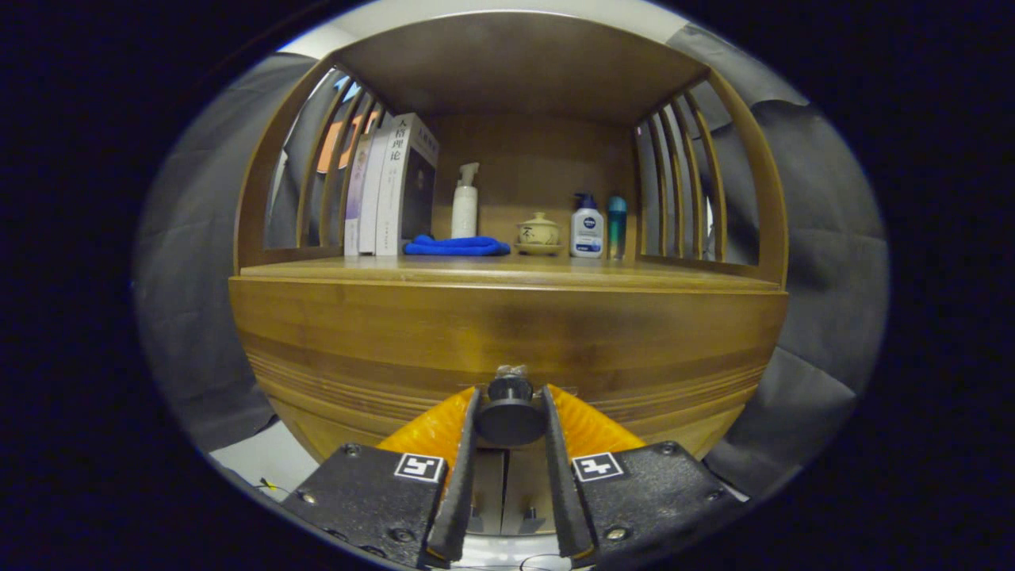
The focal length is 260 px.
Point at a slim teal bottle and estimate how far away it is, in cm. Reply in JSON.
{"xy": [618, 207], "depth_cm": 44.7}
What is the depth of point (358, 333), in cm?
13.7
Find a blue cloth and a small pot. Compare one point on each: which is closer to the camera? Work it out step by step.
Blue cloth: at (460, 247), depth ≈ 34.9 cm
Small pot: at (537, 231), depth ≈ 40.8 cm
Depths: 34.9 < 40.8
Answer: blue cloth
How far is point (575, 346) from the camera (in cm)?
14.1
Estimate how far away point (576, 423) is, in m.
0.098
